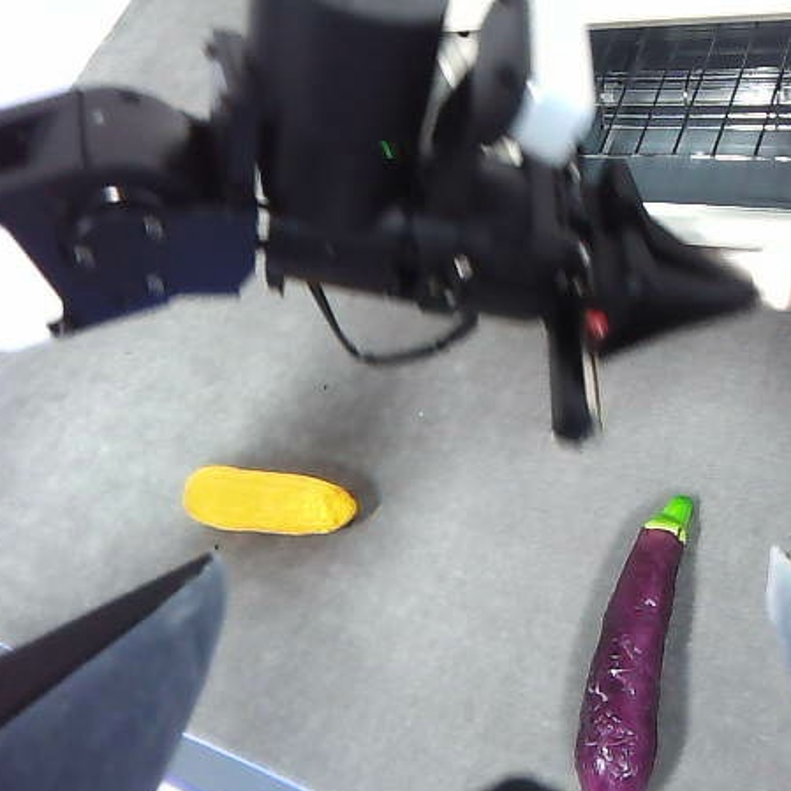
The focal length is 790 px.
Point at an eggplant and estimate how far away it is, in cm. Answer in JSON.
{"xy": [613, 753], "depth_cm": 39.0}
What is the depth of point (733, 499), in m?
0.465
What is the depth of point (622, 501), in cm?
48.7
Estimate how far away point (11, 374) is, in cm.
73.8
